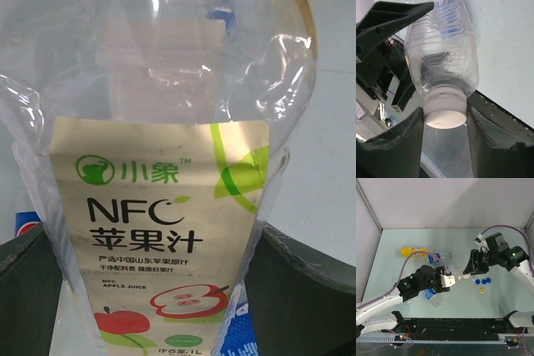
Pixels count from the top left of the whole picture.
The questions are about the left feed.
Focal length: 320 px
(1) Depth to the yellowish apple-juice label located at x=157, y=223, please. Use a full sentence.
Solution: The estimated depth of the yellowish apple-juice label located at x=157, y=223 from the camera is 8.7 cm.
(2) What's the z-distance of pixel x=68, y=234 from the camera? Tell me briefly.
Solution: The distance between the lens and pixel x=68, y=234 is 9.0 cm.
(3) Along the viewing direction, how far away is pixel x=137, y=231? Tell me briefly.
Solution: The range from the camera to pixel x=137, y=231 is 8.9 cm.
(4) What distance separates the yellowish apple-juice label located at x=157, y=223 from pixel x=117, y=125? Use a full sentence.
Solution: The distance from the yellowish apple-juice label located at x=157, y=223 to pixel x=117, y=125 is 3.0 cm.
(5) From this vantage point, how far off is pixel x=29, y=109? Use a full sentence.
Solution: From the viewpoint of this photo, pixel x=29, y=109 is 7.4 cm away.
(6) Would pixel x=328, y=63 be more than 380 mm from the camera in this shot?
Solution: No
